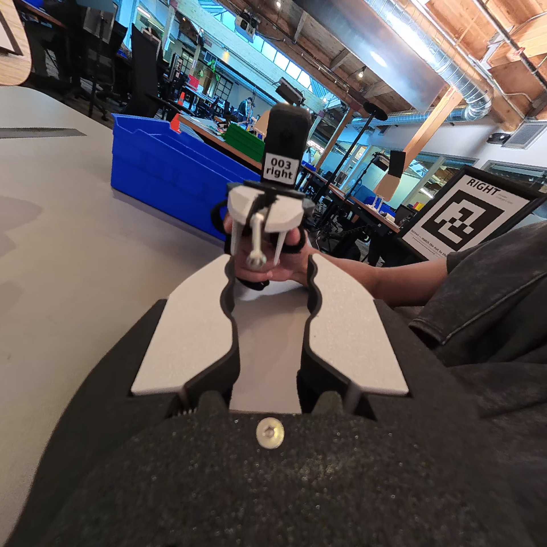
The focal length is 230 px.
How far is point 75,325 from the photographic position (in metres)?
0.177

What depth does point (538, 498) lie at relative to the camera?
0.621 feet

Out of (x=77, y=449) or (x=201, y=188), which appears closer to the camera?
(x=77, y=449)

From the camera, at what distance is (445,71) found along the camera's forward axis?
2.976m

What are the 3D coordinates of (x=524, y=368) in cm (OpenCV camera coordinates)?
(29.1, 11.0, 26.6)

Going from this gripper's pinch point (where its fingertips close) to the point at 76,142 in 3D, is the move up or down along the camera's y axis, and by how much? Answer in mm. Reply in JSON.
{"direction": "up", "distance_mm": 234}

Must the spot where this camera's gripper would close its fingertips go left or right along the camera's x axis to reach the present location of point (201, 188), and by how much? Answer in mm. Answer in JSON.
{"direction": "left", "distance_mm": 112}

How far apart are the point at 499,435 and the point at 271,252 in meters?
0.312

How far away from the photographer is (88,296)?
20.1cm

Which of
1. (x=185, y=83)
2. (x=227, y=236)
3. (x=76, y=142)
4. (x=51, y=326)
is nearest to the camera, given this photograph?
(x=51, y=326)

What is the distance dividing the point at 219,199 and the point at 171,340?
1.087 ft

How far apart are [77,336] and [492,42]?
5027 mm

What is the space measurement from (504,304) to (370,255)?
2.858m

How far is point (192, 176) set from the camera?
34.8cm

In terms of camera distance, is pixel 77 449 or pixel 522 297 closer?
pixel 77 449

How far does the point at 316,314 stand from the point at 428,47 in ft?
14.235

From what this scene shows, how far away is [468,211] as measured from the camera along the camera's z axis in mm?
708

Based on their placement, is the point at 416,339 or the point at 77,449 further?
the point at 416,339

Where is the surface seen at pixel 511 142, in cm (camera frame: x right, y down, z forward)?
(372.3, -205.2, 359.0)

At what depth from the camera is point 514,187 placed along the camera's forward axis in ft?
2.074

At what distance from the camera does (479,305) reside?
0.335 m

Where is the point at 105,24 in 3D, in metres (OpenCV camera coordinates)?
(-1.502, -2.222, 2.052)

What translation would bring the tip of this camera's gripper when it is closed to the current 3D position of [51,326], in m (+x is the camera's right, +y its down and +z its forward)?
(-0.162, 0.049, 0.025)

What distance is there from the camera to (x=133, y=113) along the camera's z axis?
5.606 feet

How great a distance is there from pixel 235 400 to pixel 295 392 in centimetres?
6.8

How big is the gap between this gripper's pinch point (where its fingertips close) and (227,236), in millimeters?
149

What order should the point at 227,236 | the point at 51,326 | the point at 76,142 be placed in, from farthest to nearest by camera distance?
the point at 76,142
the point at 227,236
the point at 51,326
